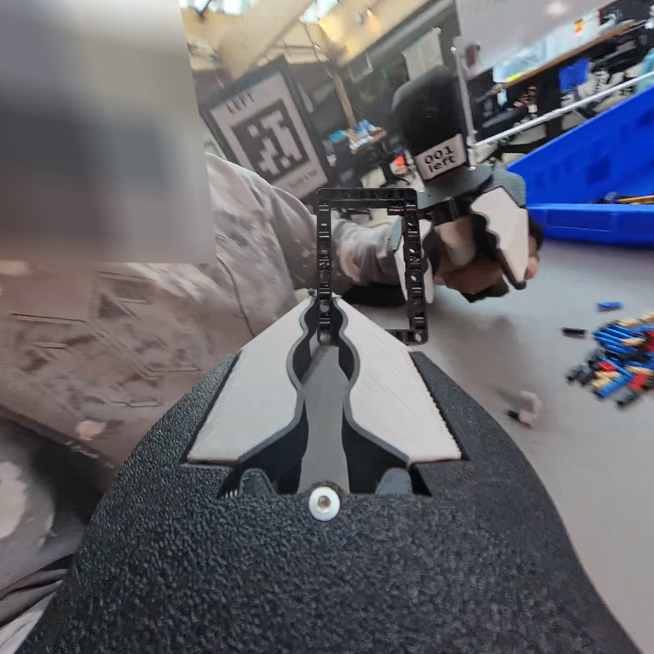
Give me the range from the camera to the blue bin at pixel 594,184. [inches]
Somewhere near 16.3 in.
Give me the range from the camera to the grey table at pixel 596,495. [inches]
Somewhere near 6.3 in.
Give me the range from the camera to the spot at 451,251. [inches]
Somewhere near 9.9 in.
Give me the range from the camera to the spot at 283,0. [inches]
Somewhere near 171.6 in.
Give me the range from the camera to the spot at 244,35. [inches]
Somewhere near 190.5 in.
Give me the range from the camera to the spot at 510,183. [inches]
Somewhere near 8.3 in.
